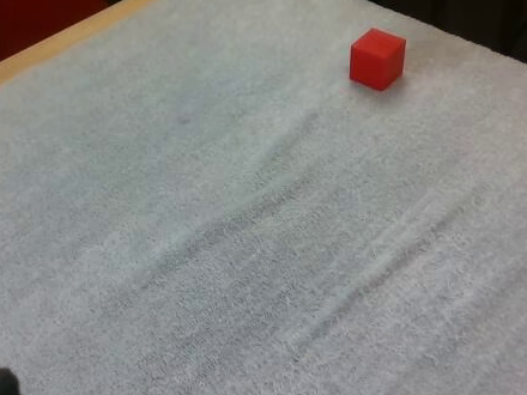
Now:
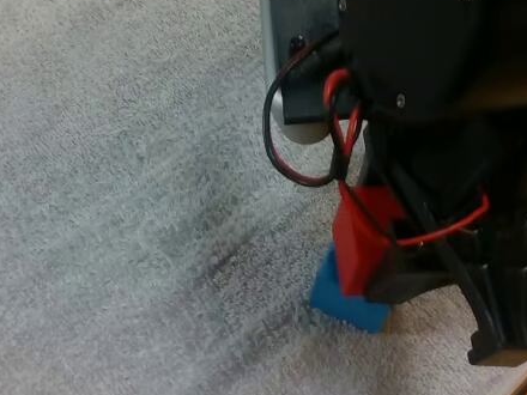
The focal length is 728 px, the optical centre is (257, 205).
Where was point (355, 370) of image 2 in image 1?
out of view
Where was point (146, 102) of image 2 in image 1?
[171, 383]
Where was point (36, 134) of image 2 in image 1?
out of view
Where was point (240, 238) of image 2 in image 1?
out of view
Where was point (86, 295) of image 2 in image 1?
out of view
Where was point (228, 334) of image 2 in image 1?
out of view
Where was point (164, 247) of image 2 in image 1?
out of view
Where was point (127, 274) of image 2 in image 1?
out of view
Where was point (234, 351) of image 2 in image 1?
out of view
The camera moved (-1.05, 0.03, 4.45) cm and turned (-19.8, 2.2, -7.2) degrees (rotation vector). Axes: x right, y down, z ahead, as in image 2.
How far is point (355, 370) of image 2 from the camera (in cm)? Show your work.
Match in image 1: out of view, so can't triangulate
Depth ≈ 32.9 cm
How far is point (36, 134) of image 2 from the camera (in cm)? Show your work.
Match in image 1: out of view, so can't triangulate
Depth ≈ 35.6 cm
